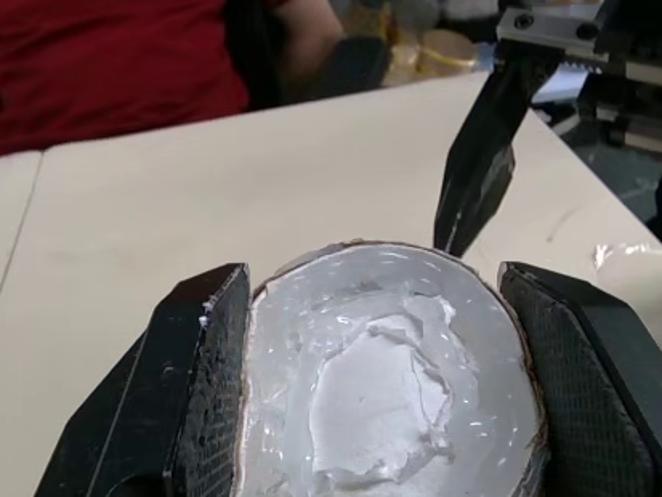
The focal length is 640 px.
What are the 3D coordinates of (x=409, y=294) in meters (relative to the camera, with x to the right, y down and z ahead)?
(0.013, 0.007, 0.104)

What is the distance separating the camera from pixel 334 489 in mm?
84

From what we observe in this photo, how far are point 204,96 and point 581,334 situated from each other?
0.836m

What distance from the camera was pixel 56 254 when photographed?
432mm

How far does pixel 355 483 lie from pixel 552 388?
29 mm

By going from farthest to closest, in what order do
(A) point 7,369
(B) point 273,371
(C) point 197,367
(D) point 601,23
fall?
(A) point 7,369
(D) point 601,23
(B) point 273,371
(C) point 197,367

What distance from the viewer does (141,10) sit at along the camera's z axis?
2.654 feet

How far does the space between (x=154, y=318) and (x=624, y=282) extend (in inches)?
13.02

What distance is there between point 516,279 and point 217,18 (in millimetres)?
849

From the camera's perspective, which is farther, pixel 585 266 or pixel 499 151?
pixel 585 266

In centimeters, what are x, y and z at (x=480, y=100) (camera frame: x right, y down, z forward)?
(4.6, -4.6, 19.7)

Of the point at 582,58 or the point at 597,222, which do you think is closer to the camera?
the point at 582,58

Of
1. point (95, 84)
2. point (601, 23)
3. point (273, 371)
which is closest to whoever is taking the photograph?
point (273, 371)

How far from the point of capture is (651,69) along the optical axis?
6.29 inches

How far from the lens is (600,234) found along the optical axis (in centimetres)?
38.7

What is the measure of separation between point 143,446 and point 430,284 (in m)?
0.057

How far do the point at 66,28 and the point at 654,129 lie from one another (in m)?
0.785

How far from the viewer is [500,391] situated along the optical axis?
9.0 centimetres

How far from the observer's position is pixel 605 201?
41.2 centimetres

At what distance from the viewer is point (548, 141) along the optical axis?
46.9 cm

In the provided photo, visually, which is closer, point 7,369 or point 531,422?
point 531,422

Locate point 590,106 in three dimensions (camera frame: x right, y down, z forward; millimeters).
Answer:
(81, -45, 200)

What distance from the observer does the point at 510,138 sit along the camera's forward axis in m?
0.194
